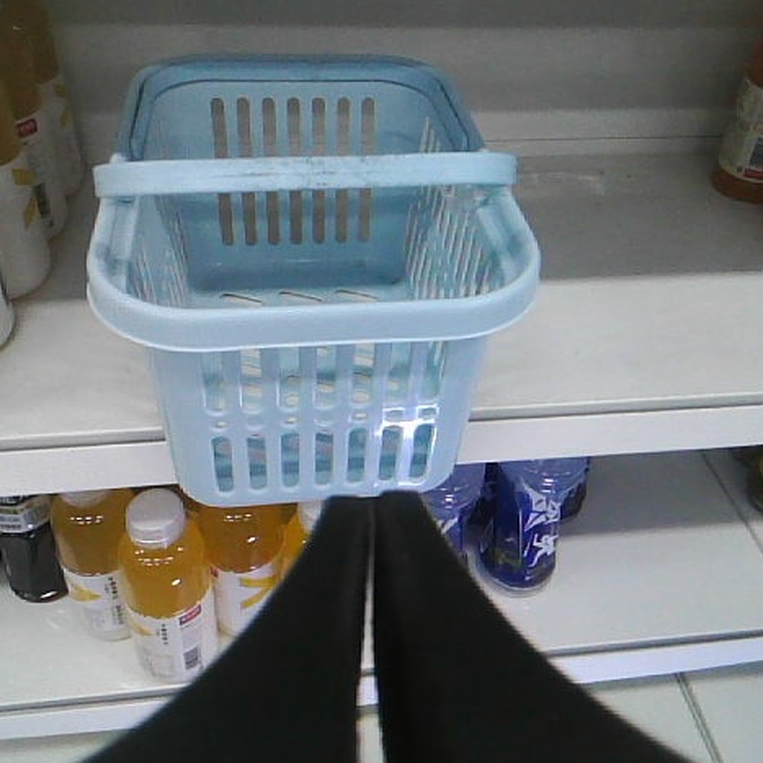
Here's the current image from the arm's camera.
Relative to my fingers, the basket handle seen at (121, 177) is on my left.
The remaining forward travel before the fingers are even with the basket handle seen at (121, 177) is 20.7 cm.
